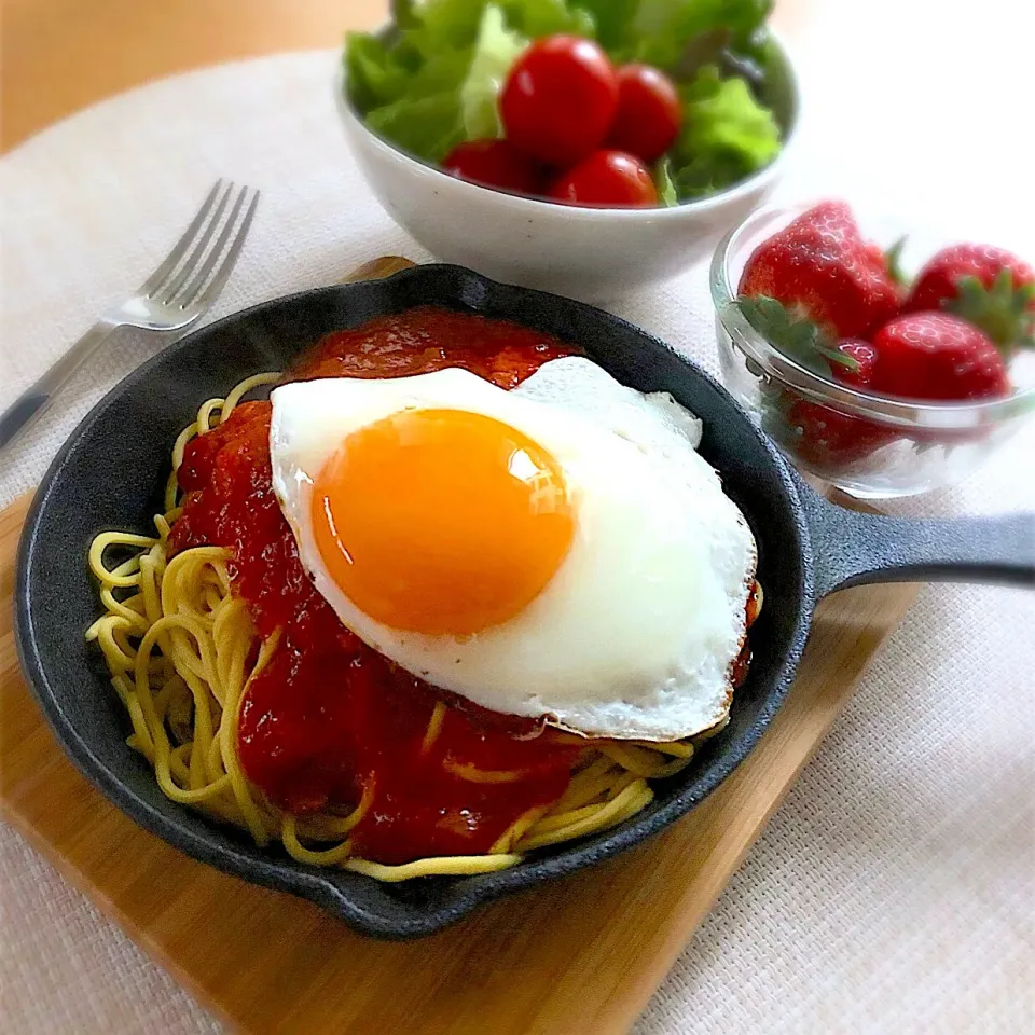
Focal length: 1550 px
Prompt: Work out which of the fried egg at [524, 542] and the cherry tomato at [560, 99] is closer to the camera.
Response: That's the fried egg.

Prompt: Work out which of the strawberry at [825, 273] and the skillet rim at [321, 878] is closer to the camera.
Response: That's the skillet rim.

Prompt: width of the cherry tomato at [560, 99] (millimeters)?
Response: That'd be about 31 mm.

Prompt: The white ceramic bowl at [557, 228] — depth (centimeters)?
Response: Approximately 40.8 cm.

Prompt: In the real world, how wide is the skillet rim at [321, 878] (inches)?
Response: Maybe 6.1 in.

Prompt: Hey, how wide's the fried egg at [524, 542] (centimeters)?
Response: The fried egg at [524, 542]: about 7.6 cm.

